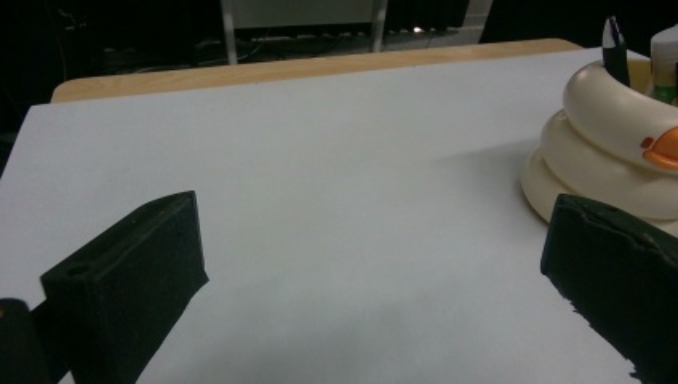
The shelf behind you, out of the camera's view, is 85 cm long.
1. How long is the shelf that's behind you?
The shelf behind me is 85 cm long.
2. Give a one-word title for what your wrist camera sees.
Tabletop
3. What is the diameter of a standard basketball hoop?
A standard basketball hoop is 18 inches, or about 46 cm, in diameter.
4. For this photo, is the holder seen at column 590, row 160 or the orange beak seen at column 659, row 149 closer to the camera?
The orange beak.
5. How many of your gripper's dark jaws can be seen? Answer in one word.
Two
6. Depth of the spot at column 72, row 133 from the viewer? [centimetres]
~28.0 centimetres.
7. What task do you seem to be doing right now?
No clear task is under way, as my open gripper is just held over a mostly empty white surface.
